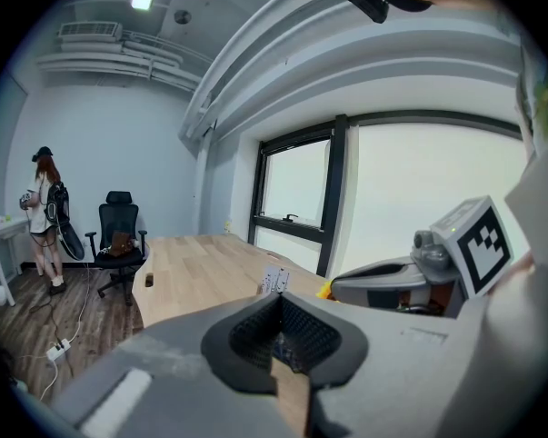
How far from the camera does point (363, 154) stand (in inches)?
30.50

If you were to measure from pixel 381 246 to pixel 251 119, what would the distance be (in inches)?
59.07

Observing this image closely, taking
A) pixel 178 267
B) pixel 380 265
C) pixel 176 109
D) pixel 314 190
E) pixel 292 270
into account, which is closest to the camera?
pixel 380 265

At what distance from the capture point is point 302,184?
1.122 meters

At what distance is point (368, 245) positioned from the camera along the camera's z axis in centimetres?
77.3

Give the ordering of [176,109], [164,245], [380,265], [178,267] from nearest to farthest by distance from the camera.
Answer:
[380,265] → [178,267] → [164,245] → [176,109]

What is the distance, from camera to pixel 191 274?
49.9cm

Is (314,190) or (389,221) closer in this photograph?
(389,221)

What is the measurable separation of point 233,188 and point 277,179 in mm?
445

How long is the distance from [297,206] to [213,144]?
1559mm

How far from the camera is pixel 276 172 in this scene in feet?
4.382

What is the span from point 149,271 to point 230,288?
0.370m

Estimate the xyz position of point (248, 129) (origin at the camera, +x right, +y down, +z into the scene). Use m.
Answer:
(-0.241, -0.854, 1.160)

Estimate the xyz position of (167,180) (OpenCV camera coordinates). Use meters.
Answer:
(-1.534, -0.563, 1.652)

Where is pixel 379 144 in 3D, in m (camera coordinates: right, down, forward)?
(0.687, -0.492, 0.701)

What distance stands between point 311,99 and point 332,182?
55.4cm

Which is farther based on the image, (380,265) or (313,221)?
(313,221)

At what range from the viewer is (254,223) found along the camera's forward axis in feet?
4.819

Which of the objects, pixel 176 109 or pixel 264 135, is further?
pixel 176 109

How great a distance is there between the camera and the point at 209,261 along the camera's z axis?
2.152 ft

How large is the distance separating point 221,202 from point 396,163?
1586 millimetres

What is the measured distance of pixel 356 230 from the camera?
0.829 metres

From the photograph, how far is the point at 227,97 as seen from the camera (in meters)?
0.909
